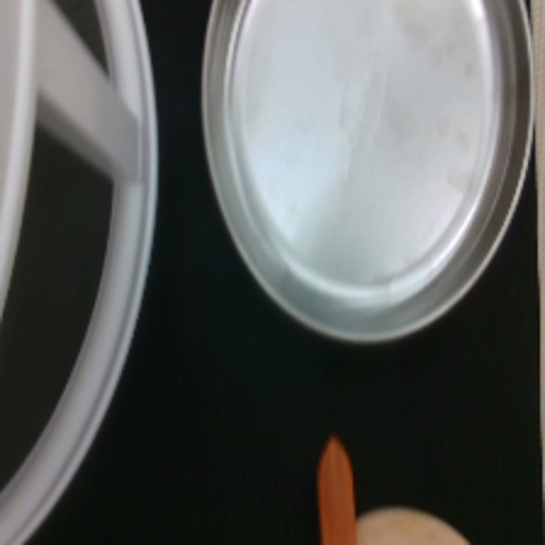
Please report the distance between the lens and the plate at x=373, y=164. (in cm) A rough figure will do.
In camera coordinates, the plate at x=373, y=164 has a depth of 31 cm.
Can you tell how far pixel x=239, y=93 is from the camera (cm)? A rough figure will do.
The scene depth at pixel x=239, y=93 is 31 cm.
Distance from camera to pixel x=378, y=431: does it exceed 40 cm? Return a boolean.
False
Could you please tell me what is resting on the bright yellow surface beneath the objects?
The surface beneath the objects is actually black, not bright yellow.
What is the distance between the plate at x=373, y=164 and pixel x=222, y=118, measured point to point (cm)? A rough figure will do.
In the real scene, the plate at x=373, y=164 and pixel x=222, y=118 are separated by 8 cm, point to point.
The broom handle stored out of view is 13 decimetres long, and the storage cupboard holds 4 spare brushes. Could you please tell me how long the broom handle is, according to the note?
The broom handle is 13 decimetres long.
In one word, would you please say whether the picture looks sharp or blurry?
Blurry
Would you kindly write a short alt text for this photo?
A shiny oval metal dish, part of a pale curved frame and a pointed orange-brown item are seen against a dark surface.
